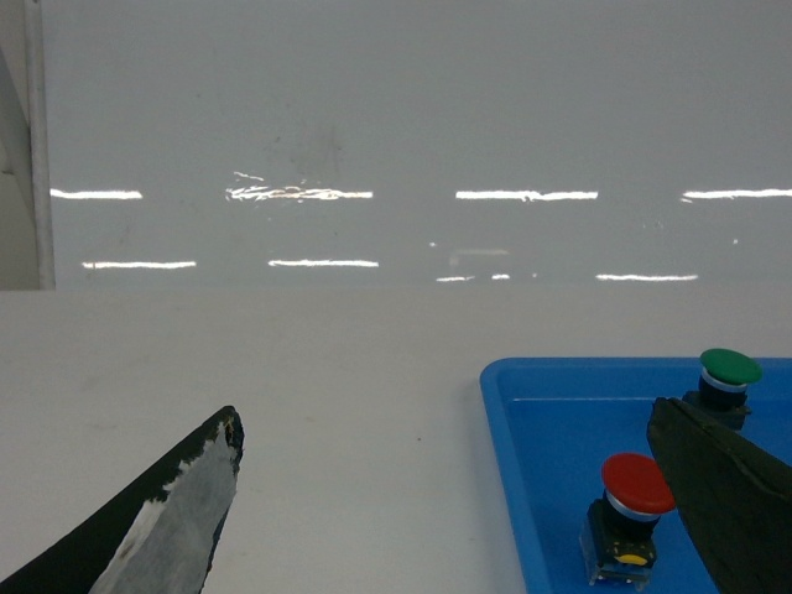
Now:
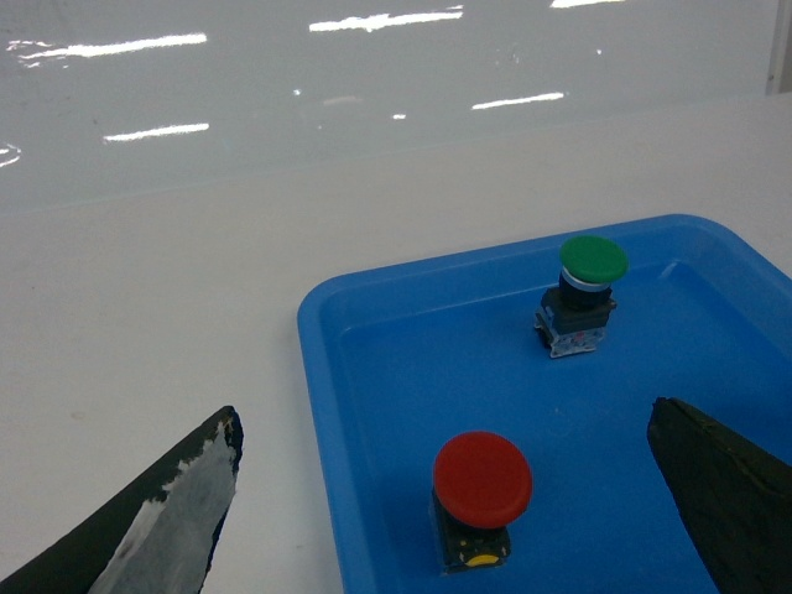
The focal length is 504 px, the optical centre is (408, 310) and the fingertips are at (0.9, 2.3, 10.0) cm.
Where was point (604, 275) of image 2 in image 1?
[740, 377]
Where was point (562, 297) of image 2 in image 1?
[701, 397]
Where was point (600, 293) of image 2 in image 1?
[736, 395]
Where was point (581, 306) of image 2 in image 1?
[718, 405]
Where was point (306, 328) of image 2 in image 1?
[489, 386]
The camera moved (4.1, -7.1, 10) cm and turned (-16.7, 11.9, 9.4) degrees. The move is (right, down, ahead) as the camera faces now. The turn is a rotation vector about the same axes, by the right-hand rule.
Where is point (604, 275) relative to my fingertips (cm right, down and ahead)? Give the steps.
Same point in image 1: (740, 377)
Lens distortion: small
Without the rotation = (740, 377) rotated by (16.7, -11.9, -9.4) degrees = (605, 187)
Parallax in y = 187 − 275 = -88 px
Pixels from centre = 187 − 310 = -123 px
Depth = (focal length × move down − pixels from centre × move ahead) / parallax = (504 × (-7.1) − (-123) × 10) / (-88) = (-3578.4 − (-1230)) / (-88) = -2348.4 / (-88) = 26.7 cm
Right of the camera = (x − centre x) × depth / focal length = (604 − 408) × 26.7 / 504 = 10.4 cm
Down from the camera = (y − centre y) × depth / focal length = (275 − 310) × 26.7 / 504 = -1.9 cm
From the fingertips = (right, down, depth) − fingertips = (10.4, -1.9, 26.7) − (0.9, 2.3, 10.0) = (9.5, -4.2, 16.7) cm
Would the fingertips close on that exact spot? no
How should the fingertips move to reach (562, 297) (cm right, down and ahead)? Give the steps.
Same point in image 1: (701, 397)
Lens distortion: small
Without the rotation = (701, 397) rotated by (16.7, -11.9, -9.4) degrees = (573, 211)
Parallax in y = 211 − 297 = -86 px
Pixels from centre = 211 − 310 = -99 px
Depth = (focal length × move down − pixels from centre × move ahead) / parallax = (504 × (-7.1) − (-99) × 10) / (-86) = (-3578.4 − (-990)) / (-86) = -2588.4 / (-86) = 30.1 cm
Right of the camera = (x − centre x) × depth / focal length = (562 − 408) × 30.1 / 504 = 9.2 cm
Down from the camera = (y − centre y) × depth / focal length = (297 − 310) × 30.1 / 504 = -0.8 cm
From the fingertips = (right, down, depth) − fingertips = (9.2, -0.8, 30.1) − (0.9, 2.3, 10.0) = (8.3, -3.1, 20.1) cm
Would the fingertips close on that exact spot? no
